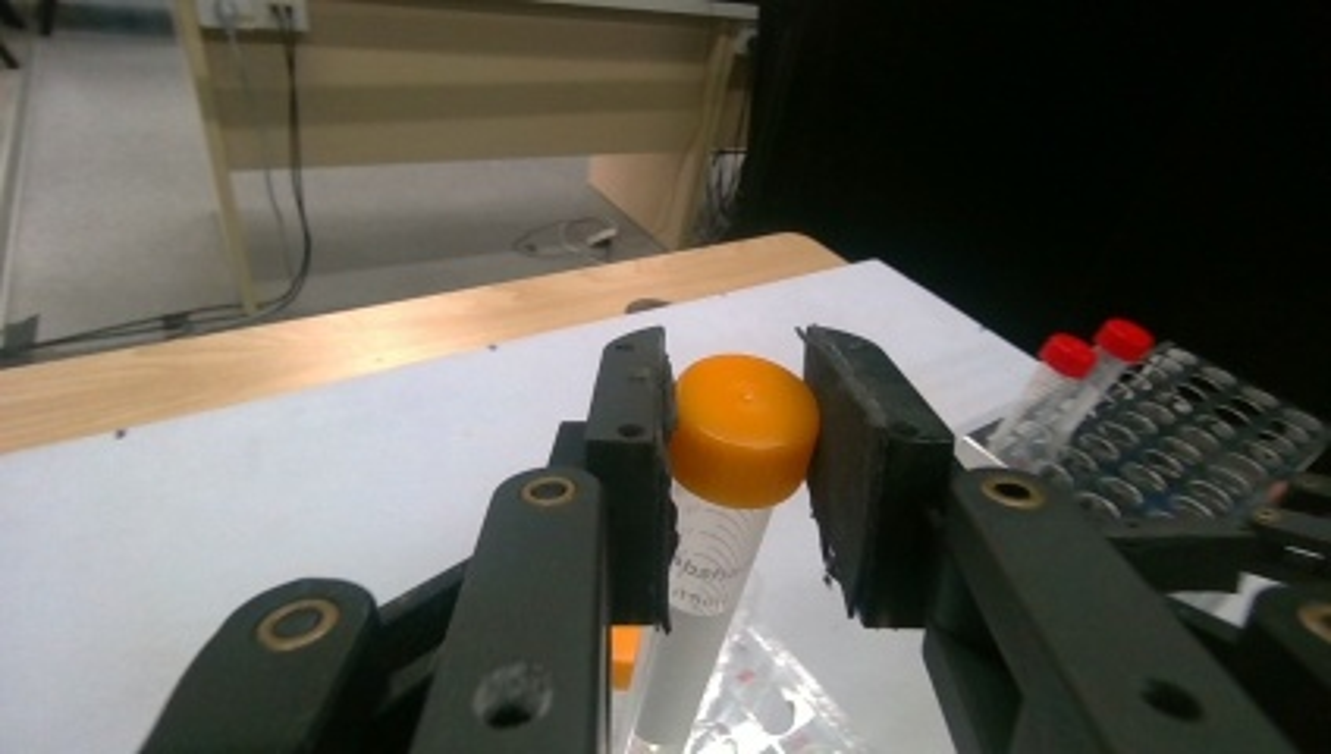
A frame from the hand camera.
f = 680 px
Suppose the orange cap at pixel [745, 431] were placed in the red cap at pixel [1065, 353]'s spot. Would it appear larger in the camera image than it does now? -> No.
Would moving the orange cap at pixel [745, 431] a bit to the left, as the camera sees it, bring it sideways closer to the red cap at pixel [1065, 353]? -> No.
Leaving out the nearer of the red cap at pixel [1065, 353] and the orange cap at pixel [745, 431] to the camera, is the red cap at pixel [1065, 353] the one left? -> Yes.
Is the red cap at pixel [1065, 353] closer to the image's right edge than to its left edge? -> Yes.
